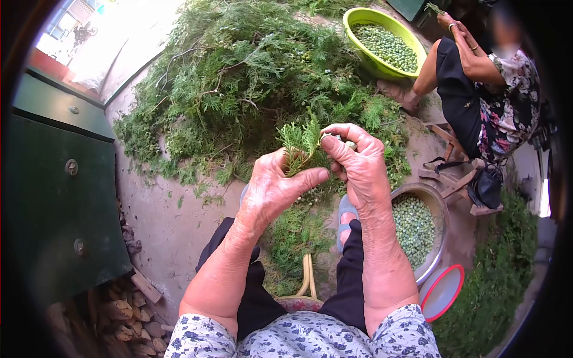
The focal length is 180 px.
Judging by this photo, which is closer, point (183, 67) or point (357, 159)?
point (357, 159)

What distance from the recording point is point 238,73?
46.4 cm

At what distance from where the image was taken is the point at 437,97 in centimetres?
71.5

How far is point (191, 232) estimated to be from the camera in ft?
2.39

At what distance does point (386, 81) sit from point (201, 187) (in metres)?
0.97

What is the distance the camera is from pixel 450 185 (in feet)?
1.78

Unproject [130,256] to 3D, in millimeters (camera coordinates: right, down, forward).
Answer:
(-871, 450, 704)

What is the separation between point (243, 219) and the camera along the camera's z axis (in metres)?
0.22

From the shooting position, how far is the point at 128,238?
717 mm

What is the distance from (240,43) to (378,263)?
0.64 meters

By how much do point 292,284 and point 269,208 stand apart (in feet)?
1.99

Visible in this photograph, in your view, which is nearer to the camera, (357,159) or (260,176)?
(357,159)

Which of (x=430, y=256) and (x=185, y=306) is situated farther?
(x=430, y=256)

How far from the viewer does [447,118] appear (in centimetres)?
47.6

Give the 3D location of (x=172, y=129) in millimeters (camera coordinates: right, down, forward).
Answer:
(-517, -226, 726)

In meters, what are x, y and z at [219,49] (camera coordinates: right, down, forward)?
(-0.182, -0.371, 0.413)

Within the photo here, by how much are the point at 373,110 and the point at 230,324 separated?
781 millimetres

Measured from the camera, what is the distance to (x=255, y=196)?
215 mm

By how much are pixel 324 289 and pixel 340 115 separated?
726 millimetres

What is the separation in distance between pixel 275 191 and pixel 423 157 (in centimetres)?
85.3

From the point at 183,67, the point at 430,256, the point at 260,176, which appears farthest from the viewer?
the point at 430,256

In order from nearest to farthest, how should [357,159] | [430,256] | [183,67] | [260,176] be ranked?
[357,159] < [260,176] < [183,67] < [430,256]

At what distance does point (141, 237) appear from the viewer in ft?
2.41
